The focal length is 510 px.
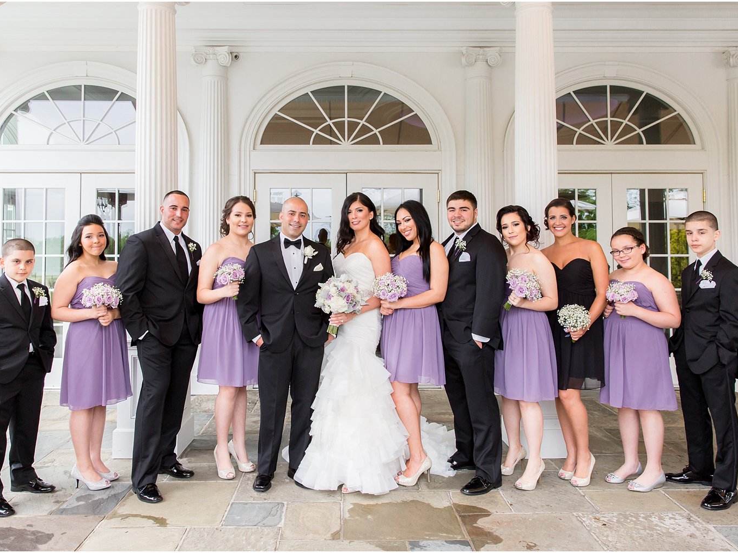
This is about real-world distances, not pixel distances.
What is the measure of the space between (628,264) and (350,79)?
457 centimetres

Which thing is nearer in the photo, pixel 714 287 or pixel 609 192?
pixel 714 287

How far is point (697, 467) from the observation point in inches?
144

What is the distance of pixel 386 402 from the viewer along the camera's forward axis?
3.47 m

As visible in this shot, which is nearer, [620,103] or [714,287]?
[714,287]

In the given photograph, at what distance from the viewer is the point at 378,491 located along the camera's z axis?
3.29m

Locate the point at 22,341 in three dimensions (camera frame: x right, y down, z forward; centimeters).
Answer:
(-218, 41, 312)

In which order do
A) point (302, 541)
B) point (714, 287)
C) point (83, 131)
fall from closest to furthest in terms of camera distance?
point (302, 541), point (714, 287), point (83, 131)

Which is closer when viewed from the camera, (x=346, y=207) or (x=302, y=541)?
(x=302, y=541)

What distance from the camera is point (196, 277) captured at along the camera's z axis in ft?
11.9

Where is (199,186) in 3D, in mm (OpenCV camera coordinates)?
(-2198, -1165, 6489)

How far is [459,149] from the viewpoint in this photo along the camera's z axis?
678 centimetres

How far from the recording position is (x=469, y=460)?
391cm

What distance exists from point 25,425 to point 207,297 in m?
1.45

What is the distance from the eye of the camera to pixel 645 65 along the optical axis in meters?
6.91

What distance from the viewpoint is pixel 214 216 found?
641cm

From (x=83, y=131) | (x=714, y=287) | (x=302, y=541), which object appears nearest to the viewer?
(x=302, y=541)

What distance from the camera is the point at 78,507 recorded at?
3140 millimetres

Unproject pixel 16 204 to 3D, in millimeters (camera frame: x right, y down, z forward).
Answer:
(-4642, -944, 6531)

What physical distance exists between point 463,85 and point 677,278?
3.83 meters

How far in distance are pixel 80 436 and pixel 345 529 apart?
75.3 inches

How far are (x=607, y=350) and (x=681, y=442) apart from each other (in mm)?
1696

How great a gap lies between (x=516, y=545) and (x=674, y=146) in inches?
242
